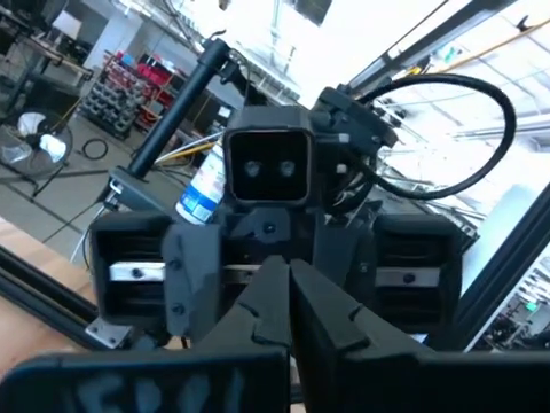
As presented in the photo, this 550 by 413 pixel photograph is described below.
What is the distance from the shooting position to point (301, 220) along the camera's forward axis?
0.197 metres

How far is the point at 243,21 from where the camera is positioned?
14.264 ft

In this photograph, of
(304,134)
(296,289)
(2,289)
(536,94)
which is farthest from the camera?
(536,94)

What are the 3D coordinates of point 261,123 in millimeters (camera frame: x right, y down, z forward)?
(-7, -41, 185)

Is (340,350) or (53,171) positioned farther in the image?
(53,171)

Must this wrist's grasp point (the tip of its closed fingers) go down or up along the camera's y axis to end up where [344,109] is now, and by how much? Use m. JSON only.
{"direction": "up", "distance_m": 0.083}

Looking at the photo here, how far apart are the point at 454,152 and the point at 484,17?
2687 millimetres

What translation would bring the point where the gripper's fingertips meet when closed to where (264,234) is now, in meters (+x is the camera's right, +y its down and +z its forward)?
(-0.011, -0.005, 0.086)

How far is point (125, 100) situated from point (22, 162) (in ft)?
6.501

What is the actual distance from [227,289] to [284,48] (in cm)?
456.7

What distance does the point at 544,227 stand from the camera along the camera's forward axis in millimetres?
505

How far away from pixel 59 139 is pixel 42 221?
2.324 feet

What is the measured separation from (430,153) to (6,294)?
4658mm

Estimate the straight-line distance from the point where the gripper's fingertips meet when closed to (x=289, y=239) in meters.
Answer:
0.086

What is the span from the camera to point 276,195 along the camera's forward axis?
197 mm

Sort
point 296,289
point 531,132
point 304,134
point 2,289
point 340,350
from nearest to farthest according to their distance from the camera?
1. point 340,350
2. point 296,289
3. point 304,134
4. point 2,289
5. point 531,132

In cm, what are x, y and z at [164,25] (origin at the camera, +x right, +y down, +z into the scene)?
(-132.1, -214.8, 435.1)

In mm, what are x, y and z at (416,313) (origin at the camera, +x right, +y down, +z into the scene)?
(71, 54, 189)

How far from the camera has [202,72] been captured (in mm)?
886

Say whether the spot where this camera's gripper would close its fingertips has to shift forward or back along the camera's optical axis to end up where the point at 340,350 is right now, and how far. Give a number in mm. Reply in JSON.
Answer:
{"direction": "back", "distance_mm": 49}

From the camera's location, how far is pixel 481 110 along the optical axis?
3.956 metres

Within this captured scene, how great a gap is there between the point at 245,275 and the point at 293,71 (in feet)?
14.834

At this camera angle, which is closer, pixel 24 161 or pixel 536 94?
pixel 24 161

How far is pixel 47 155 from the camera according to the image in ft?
9.103

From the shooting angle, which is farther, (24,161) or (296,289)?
(24,161)

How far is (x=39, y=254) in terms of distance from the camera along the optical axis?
2.076 feet

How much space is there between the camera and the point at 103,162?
4.201m
